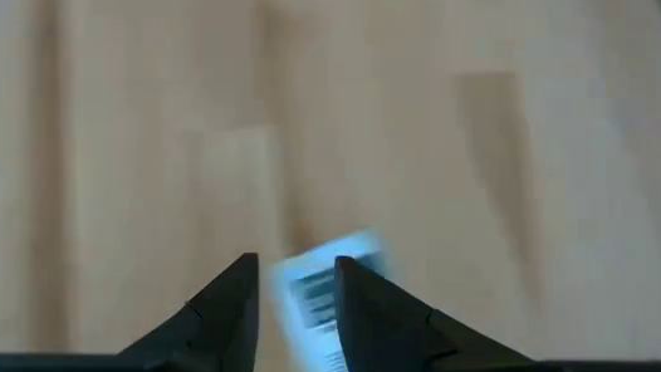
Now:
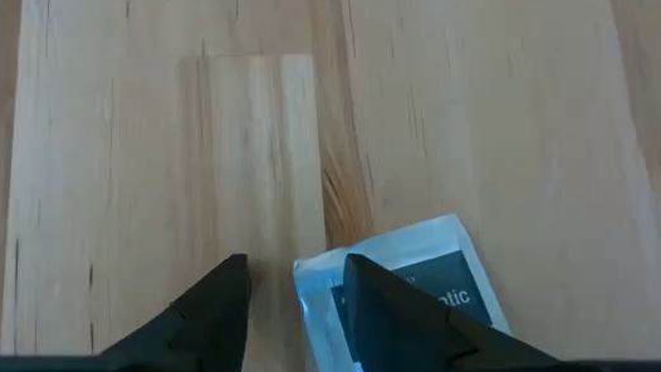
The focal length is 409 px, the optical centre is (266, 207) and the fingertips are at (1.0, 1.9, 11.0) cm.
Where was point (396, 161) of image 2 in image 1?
[329, 199]
